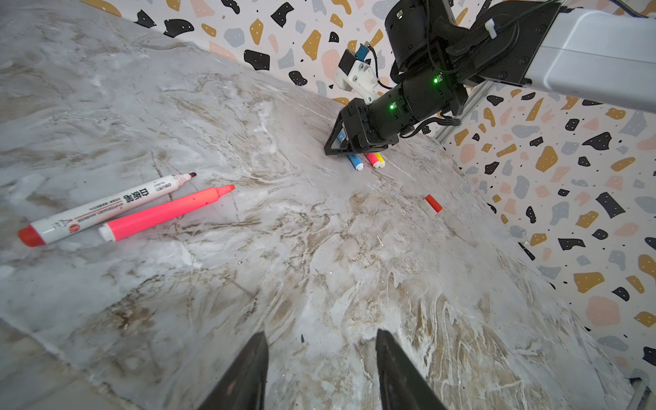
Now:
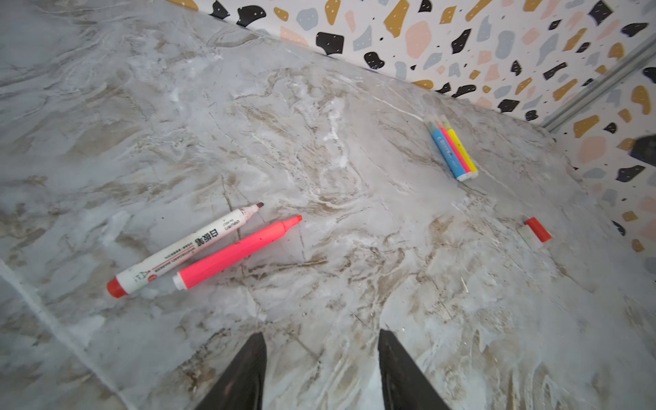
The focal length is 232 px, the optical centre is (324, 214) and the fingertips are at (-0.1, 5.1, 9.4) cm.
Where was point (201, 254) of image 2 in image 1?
[130, 211]
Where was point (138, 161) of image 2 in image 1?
[54, 132]
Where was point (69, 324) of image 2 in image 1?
out of view
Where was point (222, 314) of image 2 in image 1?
[155, 263]
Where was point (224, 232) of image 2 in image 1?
[156, 193]
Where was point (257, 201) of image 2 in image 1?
[190, 172]
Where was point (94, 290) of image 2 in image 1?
[2, 242]
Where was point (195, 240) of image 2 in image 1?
[124, 196]
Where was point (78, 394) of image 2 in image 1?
out of view
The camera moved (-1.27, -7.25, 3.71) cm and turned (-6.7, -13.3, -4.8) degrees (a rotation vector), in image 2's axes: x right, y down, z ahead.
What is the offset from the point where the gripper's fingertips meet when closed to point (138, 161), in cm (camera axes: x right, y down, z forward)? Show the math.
Match in image 1: (54, 132)
Lens distortion: small
Without the rotation = (54, 132) rotated by (6.7, 13.3, 4.8) degrees = (153, 103)
Shift in y = 103 - 161 = -58 px
Pixels from centre = 103 - 214 = -111 px
Depth = (focal length * move down - pixels from centre * move ahead) / shift = (232 * (-7.25) - (-111) * 3.71) / (-58) = (-1682 - (-411.81)) / (-58) = -1270.19 / (-58) = 21.9 cm
Right of the camera ~ -17.6 cm
Down from the camera ~ -4.8 cm
From the fingertips = (right, down, depth) - fingertips = (-17.6, -4.8, 21.9) - (-0.1, 5.1, 9.4) = (-17.5, -9.9, 12.5) cm
Between the fingers? no
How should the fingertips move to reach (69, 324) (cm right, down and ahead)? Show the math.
Match in image 1: out of view, so can't triangulate
Estimated depth ~ 15.7 cm
Right of the camera ~ -17.4 cm
Down from the camera ~ 6.9 cm
From the fingertips = (right, down, depth) - fingertips = (-17.4, 6.9, 15.7) - (-0.1, 5.1, 9.4) = (-17.3, 1.8, 6.3) cm
Between the fingers? no
